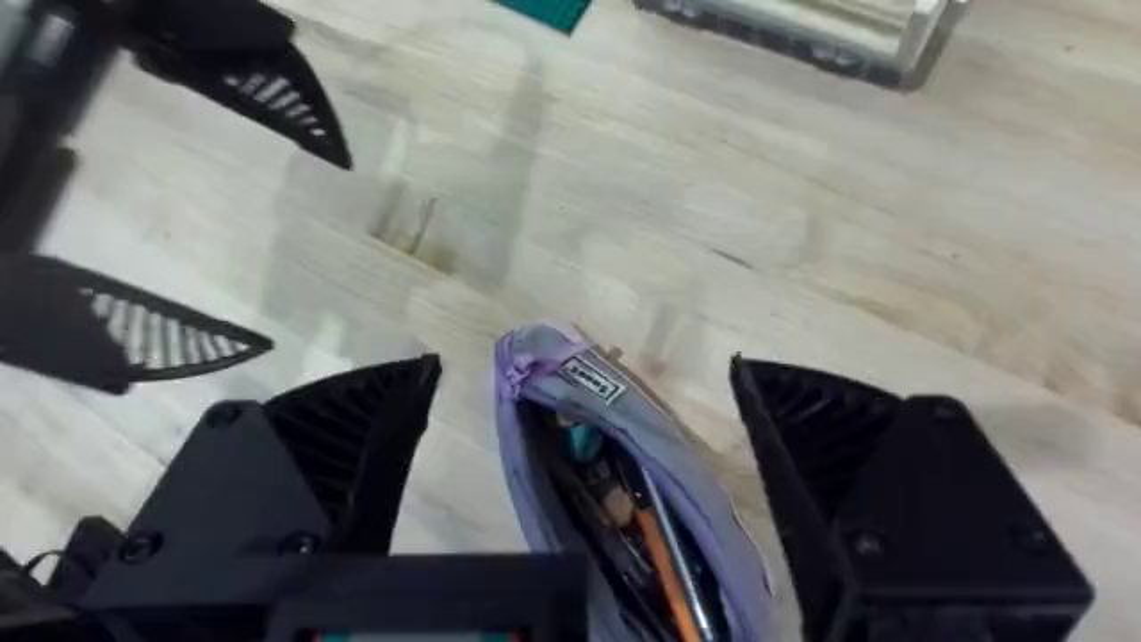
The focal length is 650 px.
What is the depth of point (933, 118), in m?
0.400
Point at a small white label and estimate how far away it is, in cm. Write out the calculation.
Location: (580, 373)
Edges: (565, 364), (617, 395)
Span in pixels = √((617 - 565)² + (395 - 364)²) = 61 px
Actual span ≈ 3.5 cm
Distance = focal length × actual span / span in pixels = 650 × 3.5 / 61 = 37.3 cm
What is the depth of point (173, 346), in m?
0.272
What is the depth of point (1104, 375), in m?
0.352
